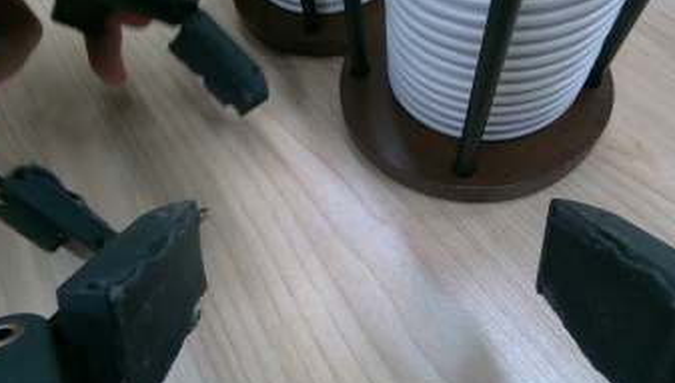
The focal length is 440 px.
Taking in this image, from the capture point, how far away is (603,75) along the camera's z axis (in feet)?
0.559

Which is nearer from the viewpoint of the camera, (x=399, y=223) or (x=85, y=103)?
(x=399, y=223)

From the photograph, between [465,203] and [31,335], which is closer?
[31,335]

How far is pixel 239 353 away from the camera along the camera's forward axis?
0.484 ft

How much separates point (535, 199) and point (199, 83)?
0.531ft

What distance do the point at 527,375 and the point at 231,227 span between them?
0.382 feet

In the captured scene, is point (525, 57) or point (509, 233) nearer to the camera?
point (525, 57)

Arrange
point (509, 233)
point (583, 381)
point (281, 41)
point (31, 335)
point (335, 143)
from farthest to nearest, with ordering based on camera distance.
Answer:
point (281, 41), point (335, 143), point (509, 233), point (583, 381), point (31, 335)

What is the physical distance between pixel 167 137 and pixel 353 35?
0.097 metres

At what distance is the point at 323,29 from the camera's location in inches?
8.11

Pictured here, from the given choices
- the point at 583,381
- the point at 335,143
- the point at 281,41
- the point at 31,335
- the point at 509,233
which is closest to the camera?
the point at 31,335

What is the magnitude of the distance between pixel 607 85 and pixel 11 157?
0.875 feet

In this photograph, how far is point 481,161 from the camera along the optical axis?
159 millimetres

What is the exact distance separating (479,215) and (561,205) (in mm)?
74

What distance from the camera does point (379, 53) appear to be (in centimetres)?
19.3

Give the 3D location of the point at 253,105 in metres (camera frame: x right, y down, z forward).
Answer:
(-0.034, -0.035, 0.176)

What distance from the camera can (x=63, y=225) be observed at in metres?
0.127

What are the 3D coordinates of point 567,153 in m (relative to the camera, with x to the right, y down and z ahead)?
(0.082, -0.014, 0.156)

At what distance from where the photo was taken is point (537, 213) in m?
0.158

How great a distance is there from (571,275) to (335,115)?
129 millimetres

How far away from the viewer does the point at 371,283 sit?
15.3 cm

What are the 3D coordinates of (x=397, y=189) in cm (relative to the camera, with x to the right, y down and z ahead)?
(2.4, -0.1, 17.1)

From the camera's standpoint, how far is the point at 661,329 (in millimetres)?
63
